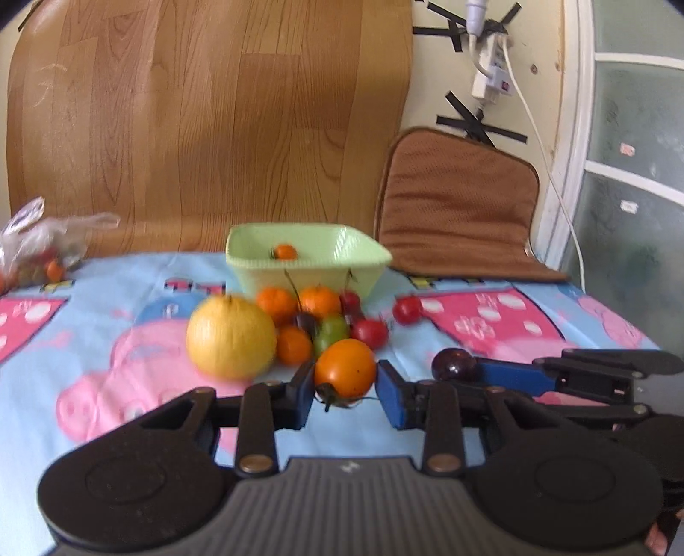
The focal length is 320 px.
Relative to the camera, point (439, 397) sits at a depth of 0.089 meters.
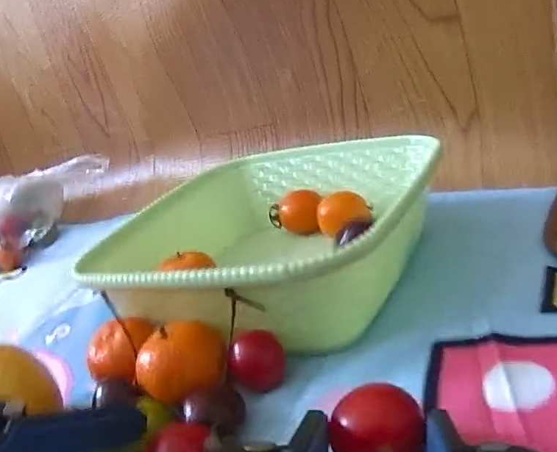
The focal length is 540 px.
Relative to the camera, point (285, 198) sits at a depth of 0.286 meters.
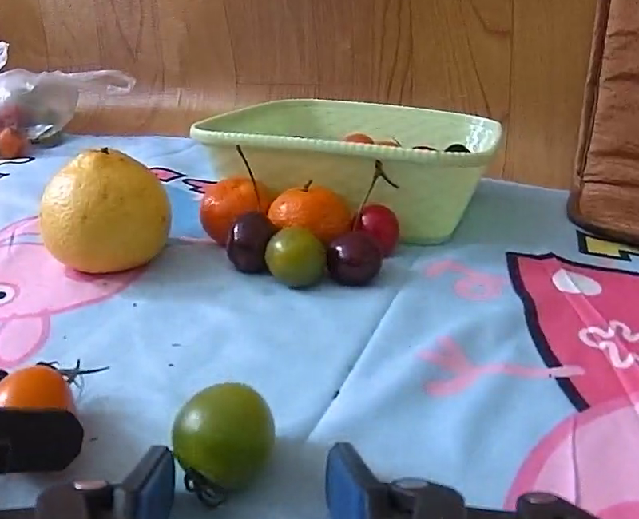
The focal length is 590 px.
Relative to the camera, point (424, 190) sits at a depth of 0.237 meters.
